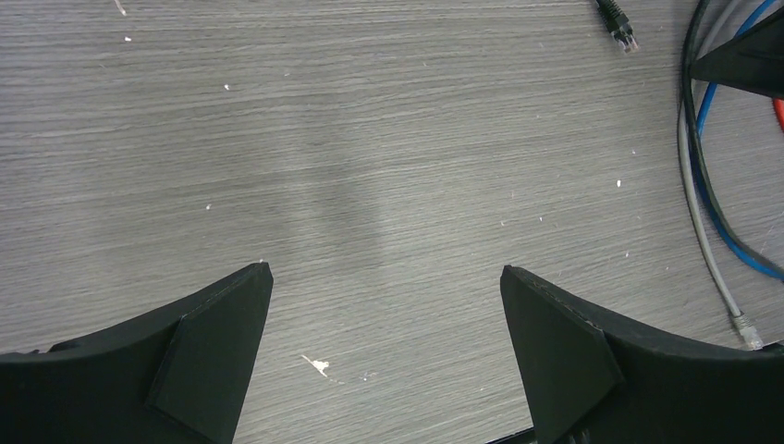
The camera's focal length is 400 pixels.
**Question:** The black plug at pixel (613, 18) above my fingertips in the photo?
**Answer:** Yes.

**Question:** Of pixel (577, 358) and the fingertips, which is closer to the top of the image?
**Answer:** The fingertips are closer to the top edge than pixel (577, 358).

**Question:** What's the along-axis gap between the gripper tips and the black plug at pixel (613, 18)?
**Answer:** The black plug at pixel (613, 18) is 0.228 metres ahead.

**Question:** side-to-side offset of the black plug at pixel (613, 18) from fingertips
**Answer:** For the black plug at pixel (613, 18): 0.171 metres to the right.

